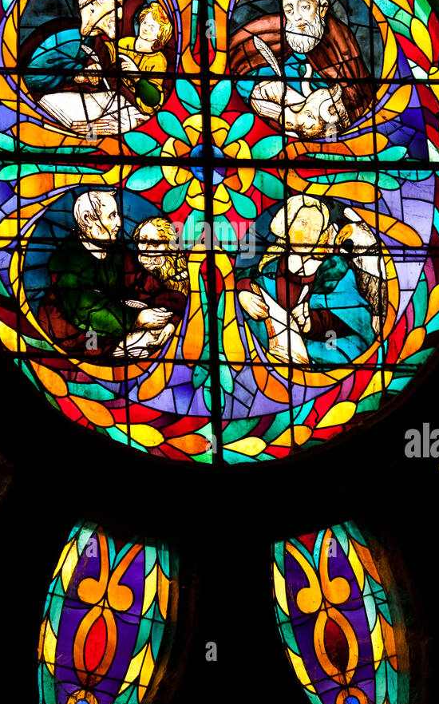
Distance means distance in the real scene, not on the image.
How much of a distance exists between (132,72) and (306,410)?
1.88 metres

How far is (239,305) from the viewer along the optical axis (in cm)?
1037

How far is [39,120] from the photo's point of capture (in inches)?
409

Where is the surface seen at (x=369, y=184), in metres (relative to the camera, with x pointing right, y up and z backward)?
(0.74, 0.83, -10.57)

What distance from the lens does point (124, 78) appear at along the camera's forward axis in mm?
10511

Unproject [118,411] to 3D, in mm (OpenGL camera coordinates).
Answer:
(-481, -283, -10179)

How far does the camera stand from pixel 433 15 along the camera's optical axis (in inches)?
428

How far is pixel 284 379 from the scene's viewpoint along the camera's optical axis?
33.9ft

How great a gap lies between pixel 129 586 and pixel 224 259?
1.65m

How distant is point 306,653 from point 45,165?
2.65 metres

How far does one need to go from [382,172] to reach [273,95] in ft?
2.18

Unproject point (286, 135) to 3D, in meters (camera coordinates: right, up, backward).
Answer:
(0.34, 1.08, -10.57)

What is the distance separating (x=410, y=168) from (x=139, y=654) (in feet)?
9.02

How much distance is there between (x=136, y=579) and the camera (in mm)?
10099

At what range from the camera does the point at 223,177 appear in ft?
34.4

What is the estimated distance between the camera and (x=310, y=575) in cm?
1023

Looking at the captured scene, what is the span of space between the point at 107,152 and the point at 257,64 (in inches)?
35.4

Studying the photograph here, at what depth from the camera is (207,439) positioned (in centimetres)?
1023
